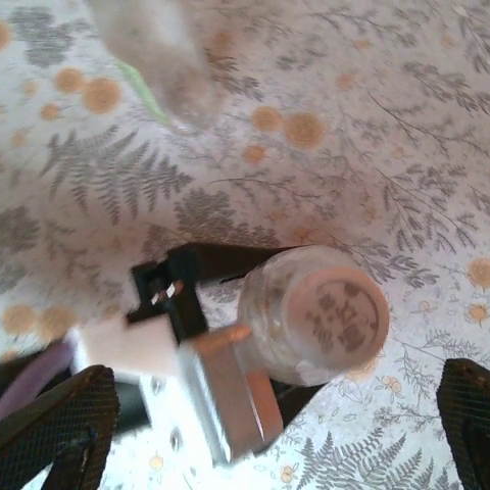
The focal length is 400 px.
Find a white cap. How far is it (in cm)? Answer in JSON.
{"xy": [334, 310], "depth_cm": 11.3}
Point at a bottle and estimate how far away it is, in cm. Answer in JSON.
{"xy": [150, 35], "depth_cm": 27.3}
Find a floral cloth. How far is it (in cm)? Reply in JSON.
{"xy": [415, 137], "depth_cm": 39.4}
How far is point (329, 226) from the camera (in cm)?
38.3
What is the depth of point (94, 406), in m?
0.084
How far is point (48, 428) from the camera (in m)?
0.068
